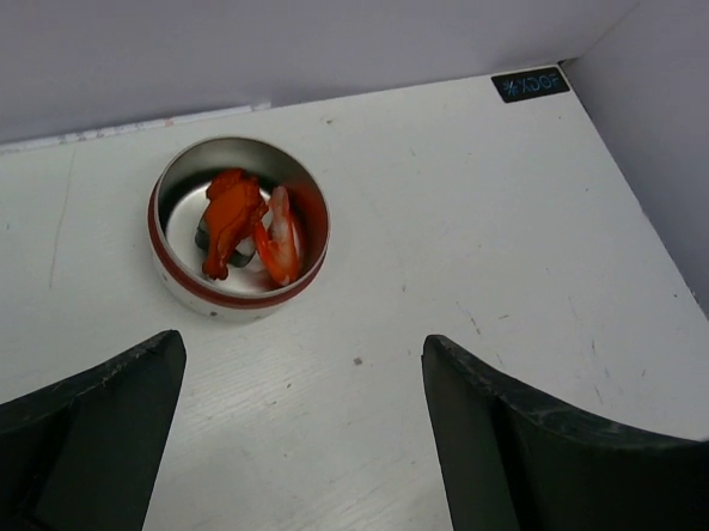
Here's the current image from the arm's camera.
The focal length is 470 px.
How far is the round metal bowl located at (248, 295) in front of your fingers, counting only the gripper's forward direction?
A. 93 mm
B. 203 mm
A
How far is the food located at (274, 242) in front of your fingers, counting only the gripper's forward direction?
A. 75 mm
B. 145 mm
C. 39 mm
B
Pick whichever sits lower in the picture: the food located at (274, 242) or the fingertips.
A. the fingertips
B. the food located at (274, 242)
A
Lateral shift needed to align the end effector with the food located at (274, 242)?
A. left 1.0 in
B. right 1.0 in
A
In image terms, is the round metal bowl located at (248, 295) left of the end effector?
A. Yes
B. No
A
